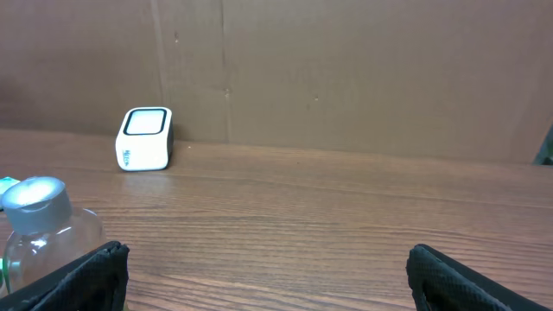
Prompt: How far would my fingertips travel in a straight line to get to the bottle near x=58, y=230?
Options: 16.2 cm | 7.5 cm
Response: 16.2 cm

